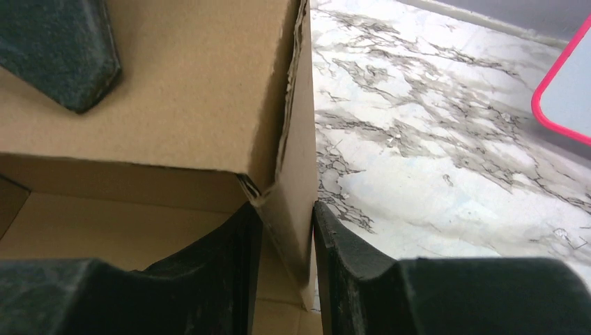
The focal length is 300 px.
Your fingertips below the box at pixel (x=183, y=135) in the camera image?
yes
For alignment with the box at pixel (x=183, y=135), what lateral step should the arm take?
19mm left
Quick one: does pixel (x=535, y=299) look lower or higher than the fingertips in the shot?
lower
